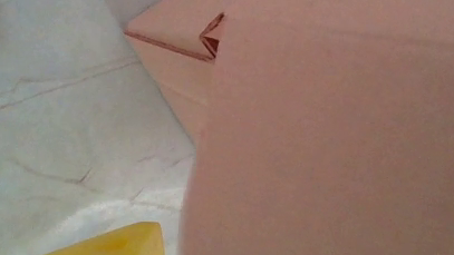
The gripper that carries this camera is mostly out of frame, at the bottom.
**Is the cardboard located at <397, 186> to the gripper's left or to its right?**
Right.

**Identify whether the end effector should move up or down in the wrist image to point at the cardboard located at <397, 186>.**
Up.

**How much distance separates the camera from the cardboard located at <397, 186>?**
1.9 inches.

